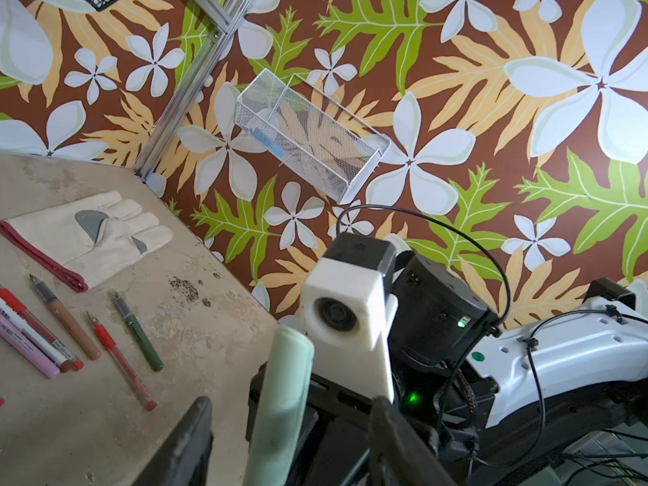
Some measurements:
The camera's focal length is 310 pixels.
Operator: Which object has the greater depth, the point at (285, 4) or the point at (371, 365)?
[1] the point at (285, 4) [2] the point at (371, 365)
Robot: [1]
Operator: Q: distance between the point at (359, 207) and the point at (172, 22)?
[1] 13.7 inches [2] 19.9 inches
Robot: [2]
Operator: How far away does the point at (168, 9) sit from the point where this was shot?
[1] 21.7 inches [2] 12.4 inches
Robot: [1]
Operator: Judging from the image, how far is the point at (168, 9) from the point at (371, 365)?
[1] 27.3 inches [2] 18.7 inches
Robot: [1]
